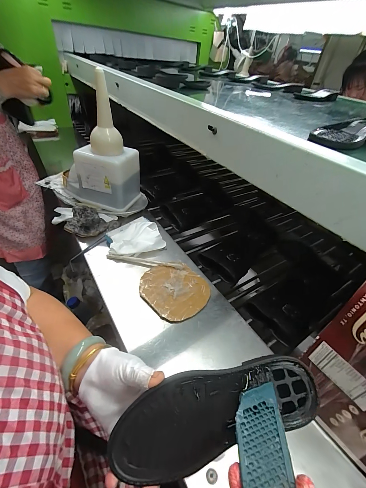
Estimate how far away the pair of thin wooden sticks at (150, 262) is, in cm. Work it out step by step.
Edges: (106, 257), (183, 268)
Actual size ≈ 19.9 cm
Size in the image = √((183 - 106)² + (268 - 257)²) = 78 px
Focal length ≈ 220 px
Distance from the camera = focal length × actual size / size in the image = 220 × 19.9 / 78 = 56.1 cm
